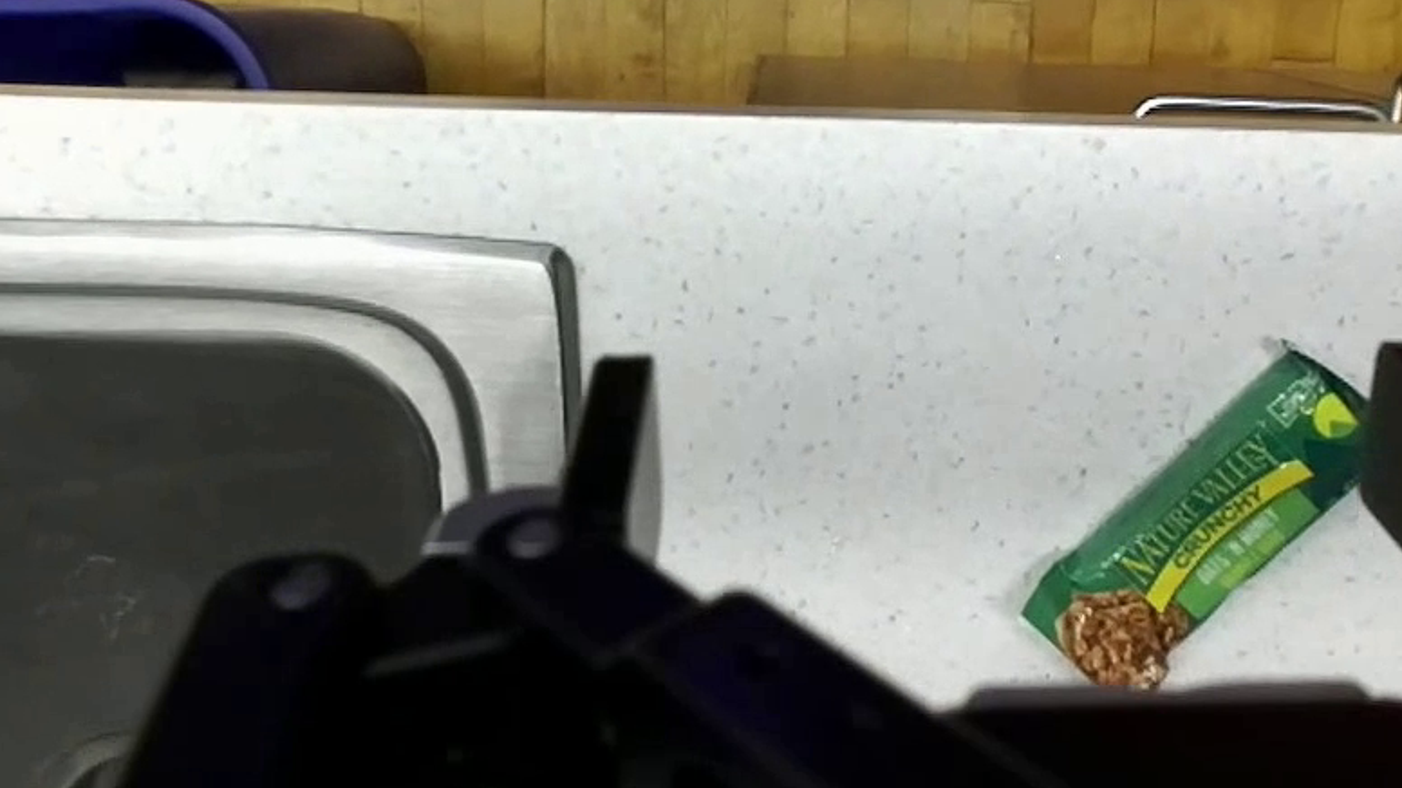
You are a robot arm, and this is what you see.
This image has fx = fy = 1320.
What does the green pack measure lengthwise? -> 125 mm
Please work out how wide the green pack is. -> 43 mm
